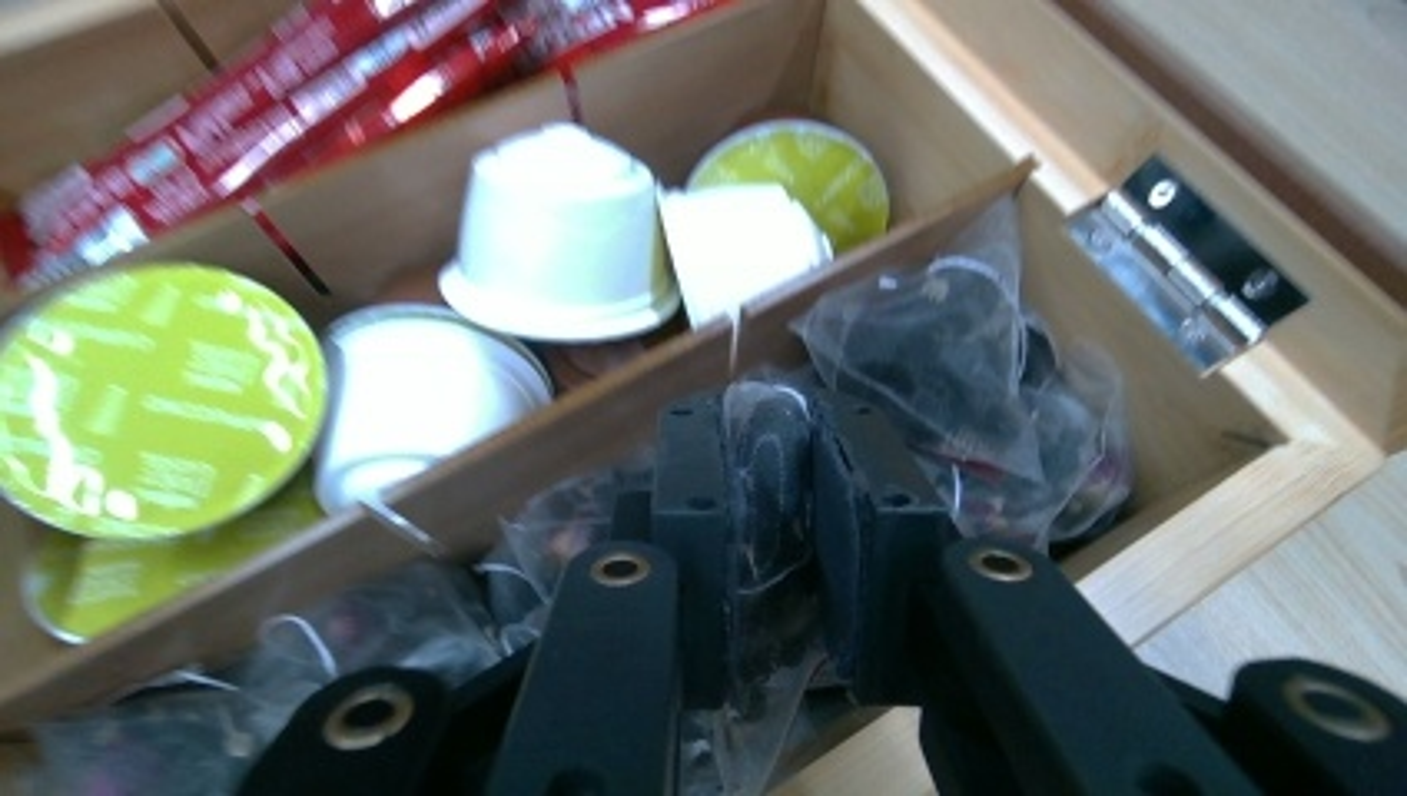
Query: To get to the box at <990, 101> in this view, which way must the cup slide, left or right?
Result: right
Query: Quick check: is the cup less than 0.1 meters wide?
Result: yes
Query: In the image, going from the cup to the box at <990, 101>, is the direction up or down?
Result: up
